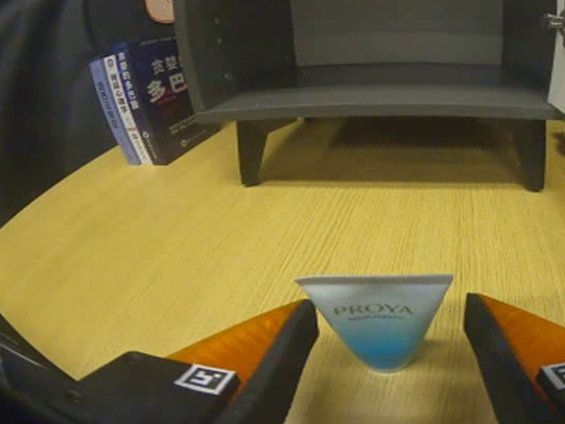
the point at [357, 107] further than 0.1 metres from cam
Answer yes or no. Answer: Yes
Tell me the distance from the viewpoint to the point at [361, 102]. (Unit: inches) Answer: Around 8.3 inches.
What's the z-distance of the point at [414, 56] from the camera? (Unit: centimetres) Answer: 33.3 centimetres from the camera.
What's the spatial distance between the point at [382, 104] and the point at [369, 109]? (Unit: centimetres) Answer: roughly 1.0 centimetres
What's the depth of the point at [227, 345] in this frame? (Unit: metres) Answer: About 0.107 metres from the camera.
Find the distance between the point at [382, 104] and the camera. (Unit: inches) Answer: It's roughly 8.0 inches from the lens.
